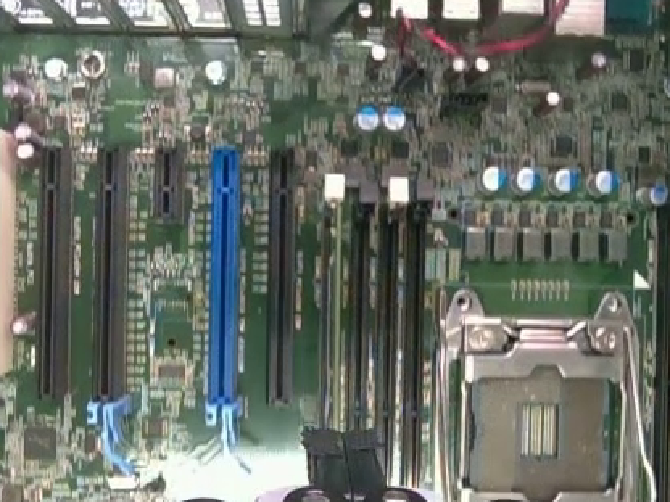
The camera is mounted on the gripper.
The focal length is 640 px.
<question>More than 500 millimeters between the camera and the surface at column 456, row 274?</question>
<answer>No.</answer>
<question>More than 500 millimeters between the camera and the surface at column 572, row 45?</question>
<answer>No.</answer>
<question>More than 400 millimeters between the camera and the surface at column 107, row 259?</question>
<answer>No.</answer>
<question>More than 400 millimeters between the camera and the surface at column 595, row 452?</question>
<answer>No.</answer>
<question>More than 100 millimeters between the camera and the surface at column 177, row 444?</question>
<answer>Yes.</answer>
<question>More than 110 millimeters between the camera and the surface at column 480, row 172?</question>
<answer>Yes.</answer>
